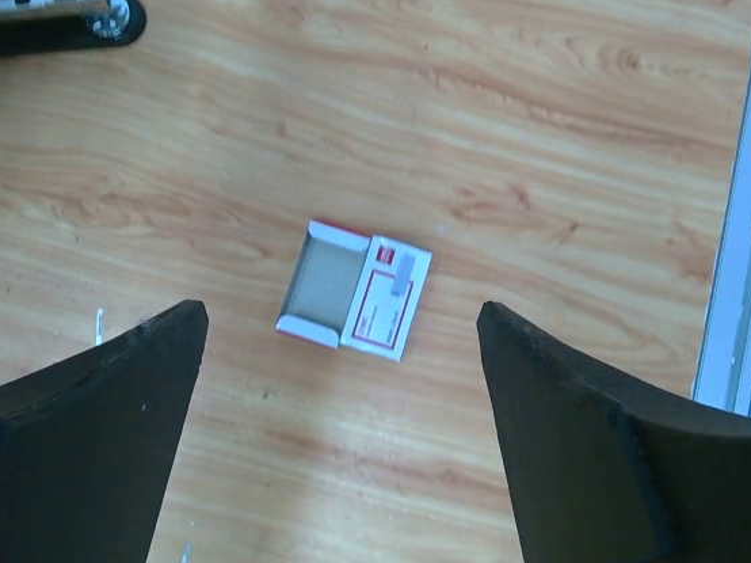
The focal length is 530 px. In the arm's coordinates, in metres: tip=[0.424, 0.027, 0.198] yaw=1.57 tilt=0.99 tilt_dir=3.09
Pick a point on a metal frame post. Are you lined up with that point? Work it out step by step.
Metal frame post: at (747, 194)
Where the gripper would land if lowered straight down: (326, 311)
Error right in the picture ≈ 0.299 m
Error up in the picture ≈ 0.083 m
Picture right, in the arm's axes = (cos(yaw), sin(yaw)) = (cos(1.57), sin(1.57)) = (0.001, 1.000)
Picture up, in the arm's axes = (-sin(yaw), cos(yaw)) = (-1.000, 0.001)
Move = error right · picture right + error up · picture up = 0.299 · (0.001, 1.000) + 0.083 · (-1.000, 0.001) = (-0.083, 0.299) m
Target = tip + move = (0.424, 0.027) + (-0.083, 0.299) = (0.341, 0.326) m
Distance to move = √((-0.083)² + 0.299²) = 0.310 m
Lined up (within 0.02 m)? 0.310 ≥ 0.02, so no
